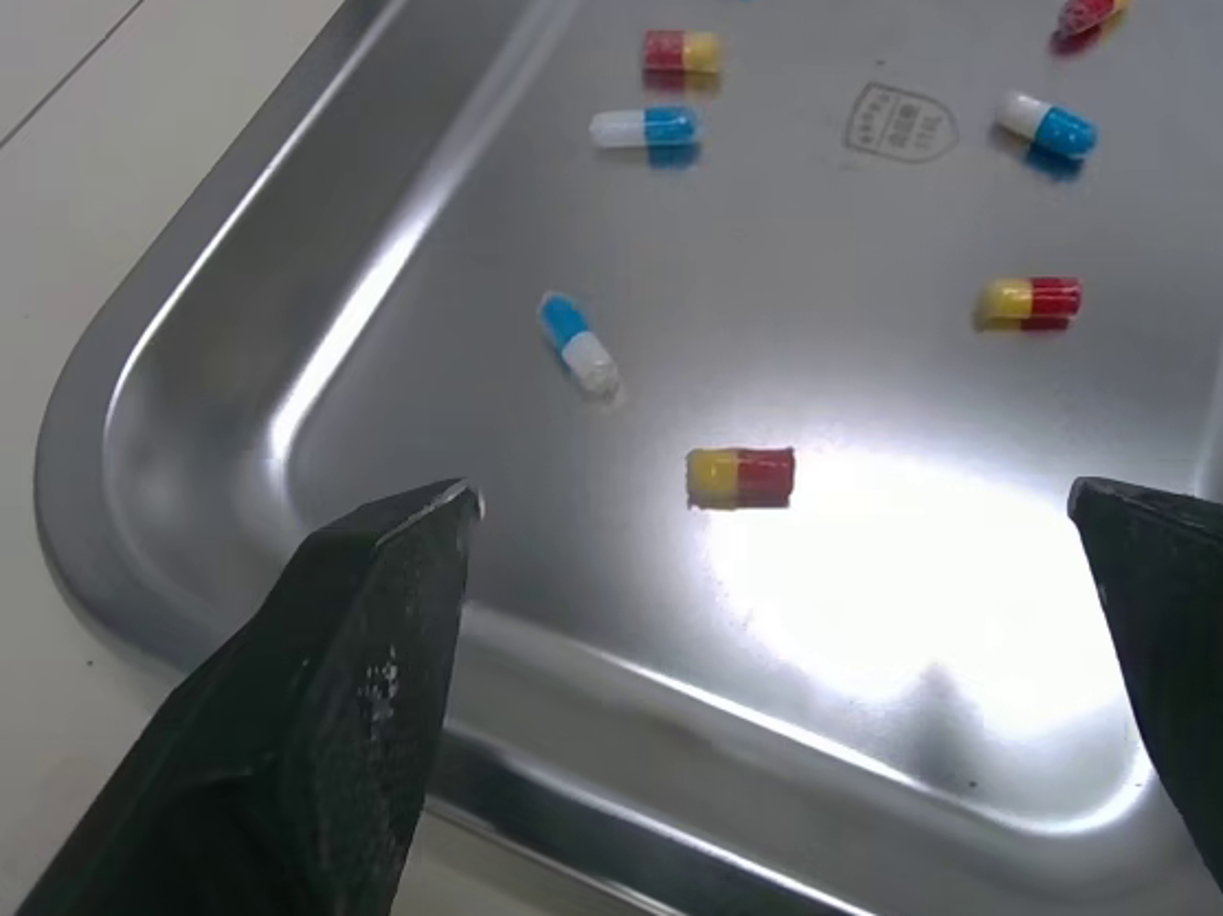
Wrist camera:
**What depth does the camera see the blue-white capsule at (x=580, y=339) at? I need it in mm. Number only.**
156

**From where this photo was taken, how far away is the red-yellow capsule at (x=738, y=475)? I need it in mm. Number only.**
146

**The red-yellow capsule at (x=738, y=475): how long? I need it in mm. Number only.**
19

